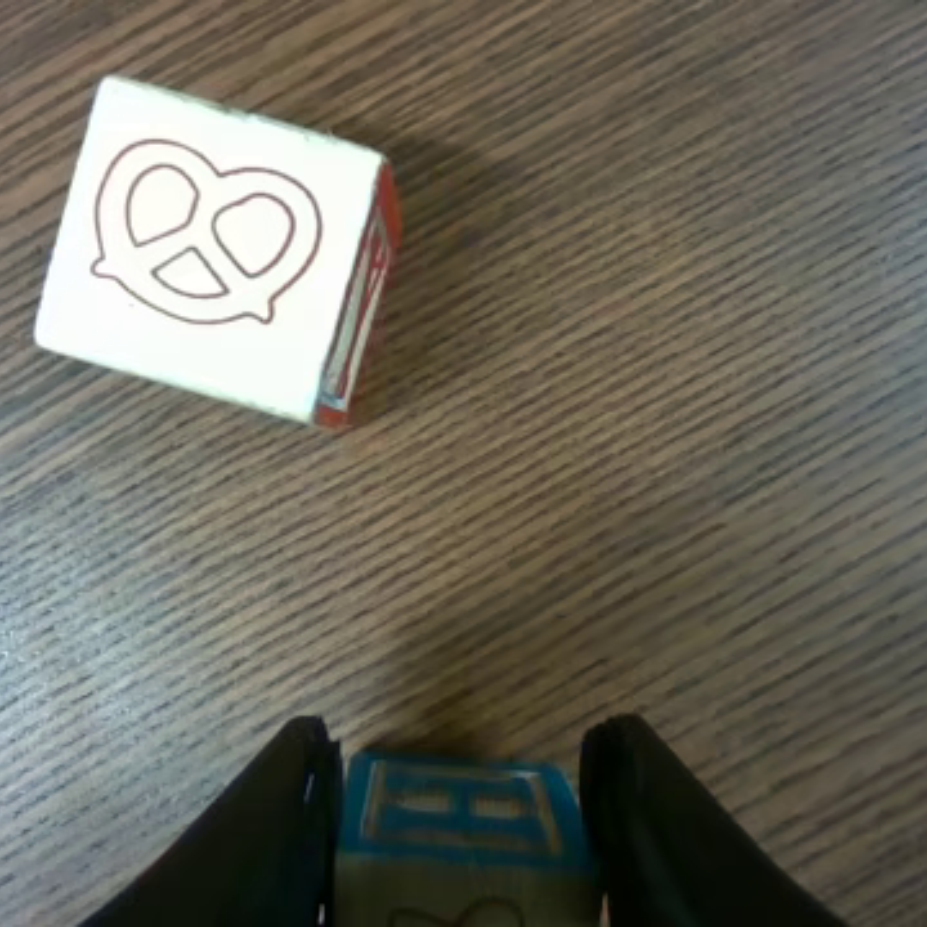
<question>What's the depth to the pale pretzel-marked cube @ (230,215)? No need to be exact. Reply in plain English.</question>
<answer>The pale pretzel-marked cube @ (230,215) is at a depth of 3 inches.</answer>
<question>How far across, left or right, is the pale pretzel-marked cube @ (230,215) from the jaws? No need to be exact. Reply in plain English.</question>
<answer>To line the gripper up with the pale pretzel-marked cube @ (230,215), it needs to move 1 inch to the left.</answer>
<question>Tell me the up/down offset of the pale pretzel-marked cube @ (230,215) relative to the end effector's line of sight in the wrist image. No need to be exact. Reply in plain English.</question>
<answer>Looking through the wrist camera, the vertical separation between the gripper's forward line and the pale pretzel-marked cube @ (230,215) is 2 inches up.</answer>
